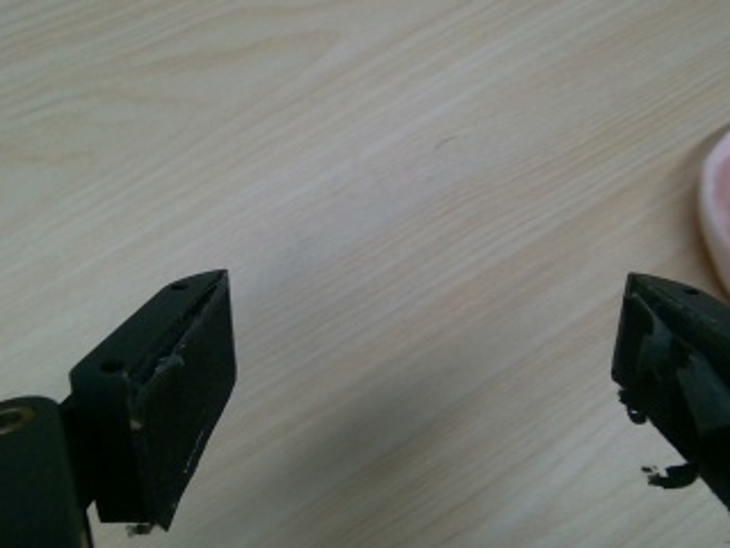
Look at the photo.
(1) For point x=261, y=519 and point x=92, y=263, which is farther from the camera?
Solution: Point x=92, y=263
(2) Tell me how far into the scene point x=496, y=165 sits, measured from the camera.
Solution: 0.167 m
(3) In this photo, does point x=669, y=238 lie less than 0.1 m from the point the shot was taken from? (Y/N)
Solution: N
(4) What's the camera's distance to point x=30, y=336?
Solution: 0.144 m
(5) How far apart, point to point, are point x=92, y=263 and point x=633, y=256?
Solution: 0.170 m
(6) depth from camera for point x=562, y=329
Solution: 0.149 m
